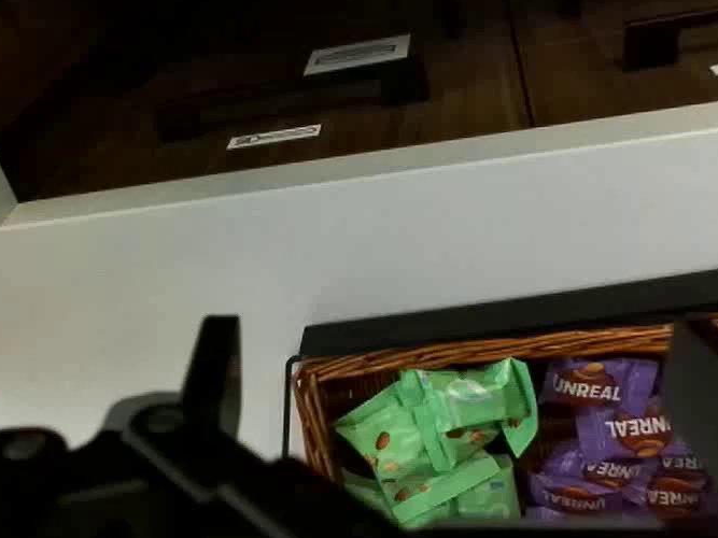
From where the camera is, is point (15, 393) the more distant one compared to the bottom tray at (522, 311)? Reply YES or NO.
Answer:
YES
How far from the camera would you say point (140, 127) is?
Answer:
0.647 m or so.
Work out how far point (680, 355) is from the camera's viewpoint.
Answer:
I'd say 0.159 m.
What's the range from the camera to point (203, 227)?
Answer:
That's 0.543 m.
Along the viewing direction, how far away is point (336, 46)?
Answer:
Close to 0.687 m.
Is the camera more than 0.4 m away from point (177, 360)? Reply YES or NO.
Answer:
YES
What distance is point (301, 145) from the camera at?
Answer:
0.569 m or so.
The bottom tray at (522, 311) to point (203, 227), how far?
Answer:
Best guess: 0.224 m.
